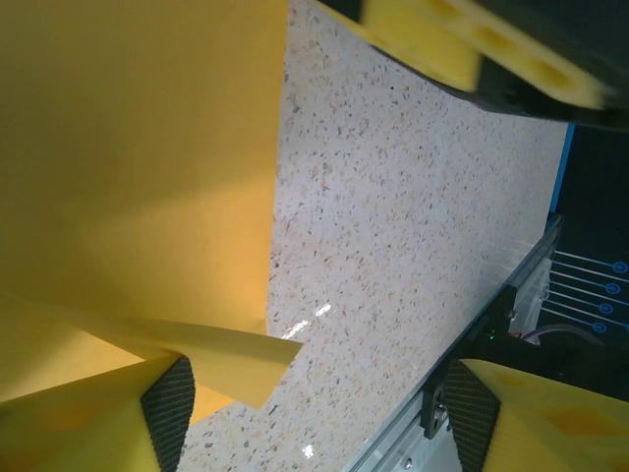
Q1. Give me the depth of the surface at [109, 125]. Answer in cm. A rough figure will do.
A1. 9

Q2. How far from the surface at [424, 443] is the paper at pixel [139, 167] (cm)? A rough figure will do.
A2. 37

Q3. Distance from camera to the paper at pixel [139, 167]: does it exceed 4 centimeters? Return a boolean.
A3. True

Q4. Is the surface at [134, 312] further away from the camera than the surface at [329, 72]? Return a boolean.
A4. False

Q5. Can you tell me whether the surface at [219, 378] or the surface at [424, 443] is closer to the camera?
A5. surface at [219, 378]

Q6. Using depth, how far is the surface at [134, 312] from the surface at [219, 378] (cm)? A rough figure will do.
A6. 3

